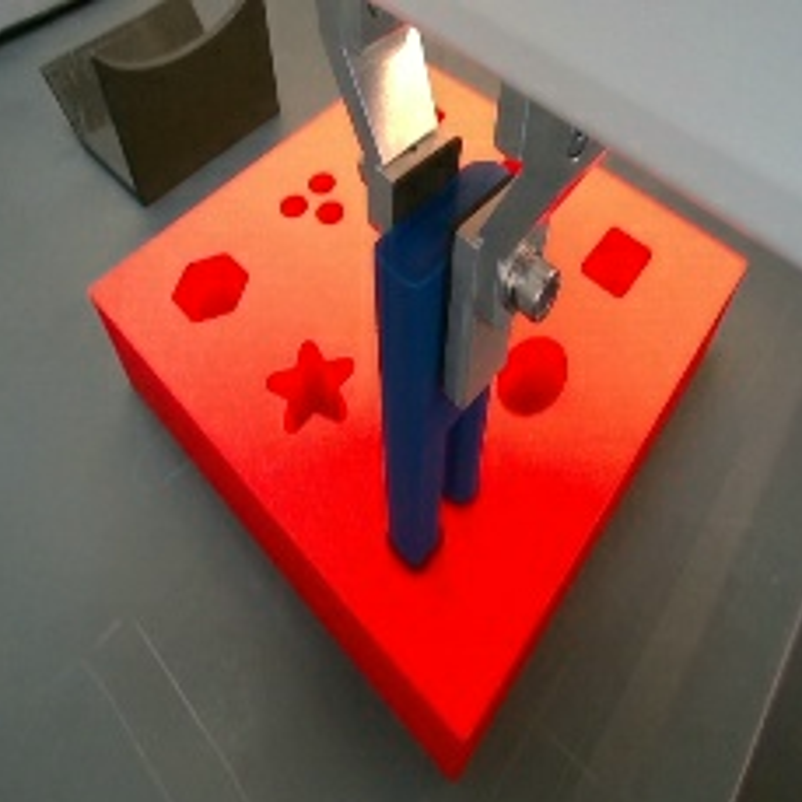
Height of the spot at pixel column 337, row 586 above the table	4.9 centimetres
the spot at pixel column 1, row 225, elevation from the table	0.0 centimetres
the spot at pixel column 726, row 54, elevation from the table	19.7 centimetres
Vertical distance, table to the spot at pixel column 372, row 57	16.8 centimetres
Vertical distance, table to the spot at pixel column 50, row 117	0.0 centimetres
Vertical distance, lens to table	22.7 centimetres
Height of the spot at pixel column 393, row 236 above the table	14.5 centimetres
